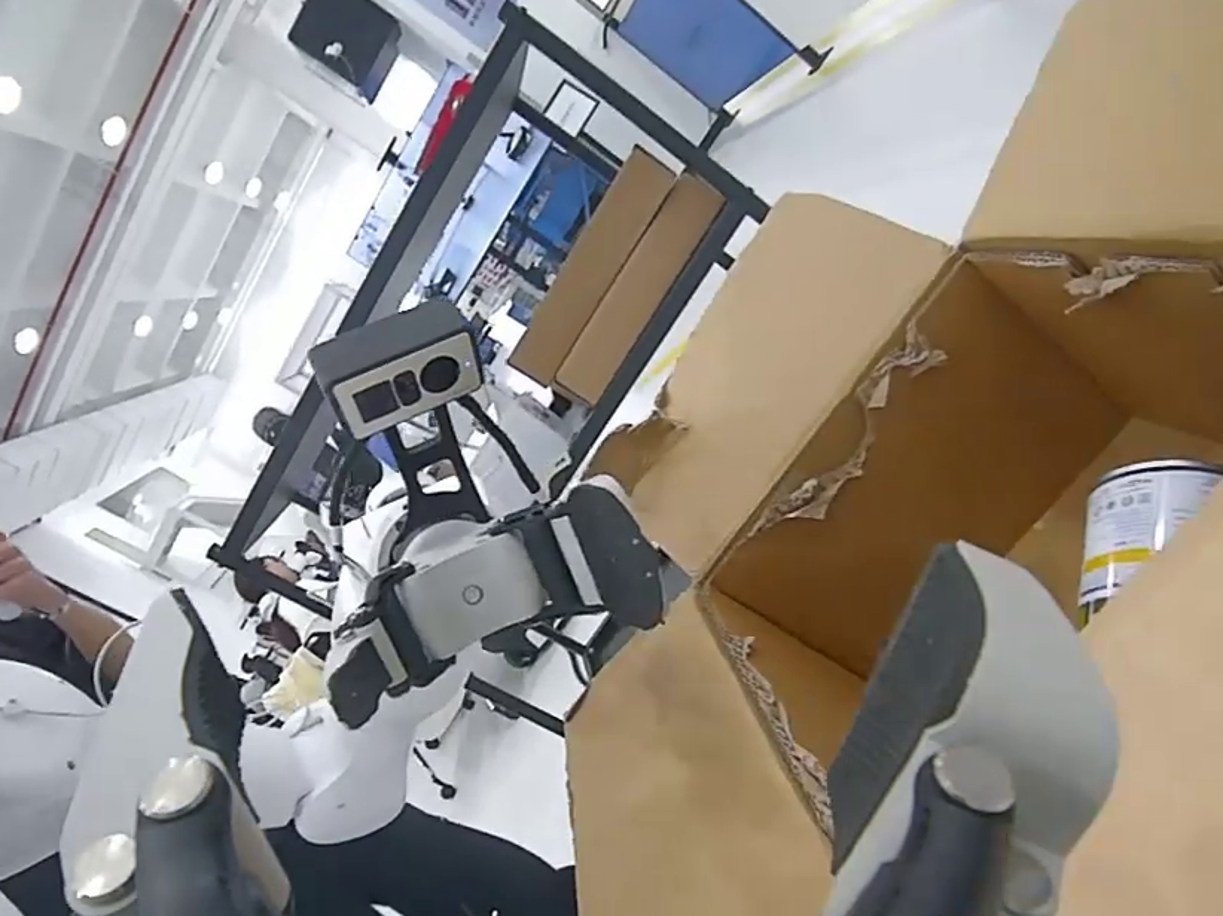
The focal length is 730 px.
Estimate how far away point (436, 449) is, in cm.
34.0
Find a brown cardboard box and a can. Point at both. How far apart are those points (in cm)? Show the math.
Brown cardboard box: at (643, 182), depth ~ 85.1 cm
Can: at (1140, 503), depth ~ 30.4 cm
Gap in the image plane ~ 42.4 cm
Depth gap = 85.1 - 30.4 = 54.7 cm
Total distance = sqrt(gap in the image plane**2 + depth gap**2) = sqrt(42.4**2 + 54.7**2) = 69.2 cm
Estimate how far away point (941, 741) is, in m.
0.08
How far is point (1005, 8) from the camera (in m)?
2.15
